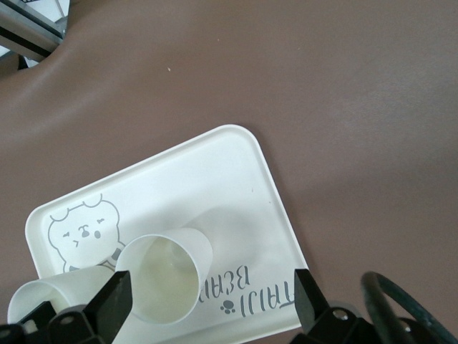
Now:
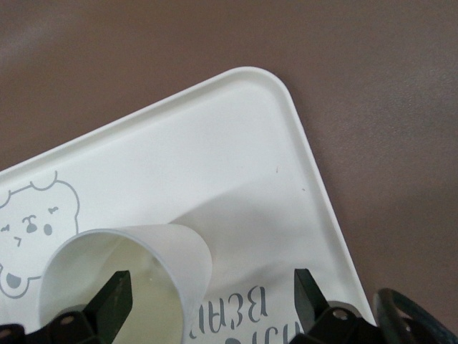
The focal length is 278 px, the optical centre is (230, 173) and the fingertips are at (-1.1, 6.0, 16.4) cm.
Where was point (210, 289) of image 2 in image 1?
[211, 269]
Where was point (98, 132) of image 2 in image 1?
[131, 168]
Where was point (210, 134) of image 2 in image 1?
[207, 167]
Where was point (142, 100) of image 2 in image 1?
[160, 144]
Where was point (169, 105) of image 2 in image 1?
[178, 149]
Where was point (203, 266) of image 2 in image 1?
[207, 255]
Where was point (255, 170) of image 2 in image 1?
[238, 190]
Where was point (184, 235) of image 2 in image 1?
[193, 234]
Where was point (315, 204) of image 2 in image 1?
[277, 211]
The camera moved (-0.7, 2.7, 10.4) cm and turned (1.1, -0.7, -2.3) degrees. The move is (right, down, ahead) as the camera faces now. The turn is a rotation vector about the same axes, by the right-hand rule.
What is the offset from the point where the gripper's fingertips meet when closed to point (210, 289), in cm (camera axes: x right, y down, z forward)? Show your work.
In image 1: (211, 269)
Lens distortion: small
With the camera's turn undone = (211, 269) rotated by (-1.1, 0.7, 2.3) degrees = (210, 274)
Shift in y = 274 - 289 = -15 px
Pixels from centre = 274 - 173 = 101 px
Depth = (focal length * move down - pixels from centre * move ahead) / shift = (278 * 2.7 - 101 * 10.4) / (-15) = (750.6 - 1050.4) / (-15) = -299.8 / (-15) = 20.0 cm
Right of the camera = (x - centre x) * depth / focal length = (210 - 230) * 20.0 / 278 = -1.4 cm
Down from the camera = (y - centre y) * depth / focal length = (289 - 173) * 20.0 / 278 = 8.3 cm
Offset = (right, down, depth) - fingertips = (-1.4, 8.3, 20.0) - (-1.1, 6.0, 16.4) = (-0.3, 2.3, 3.6) cm
Between the fingers? no
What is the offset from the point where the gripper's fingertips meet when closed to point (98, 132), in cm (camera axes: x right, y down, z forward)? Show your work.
In image 1: (131, 168)
Lens distortion: small
With the camera's turn undone = (131, 168) rotated by (-1.1, 0.7, 2.3) degrees = (135, 169)
Shift in x = 135 - 98 = 37 px
Pixels from centre = 135 - 230 = -95 px
Depth = (focal length * move right - pixels from centre * move ahead) / shift = (278 * (-0.7) - (-95) * 10.4) / 37 = (-194.6 - (-988)) / 37 = 793.4 / 37 = 21.4 cm
Right of the camera = (x - centre x) * depth / focal length = (98 - 230) * 21.4 / 278 = -10.2 cm
Down from the camera = (y - centre y) * depth / focal length = (132 - 173) * 21.4 / 278 = -3.2 cm
Offset = (right, down, depth) - fingertips = (-10.2, -3.2, 21.4) - (-1.1, 6.0, 16.4) = (-9.1, -9.2, 5.0) cm
Between the fingers? no
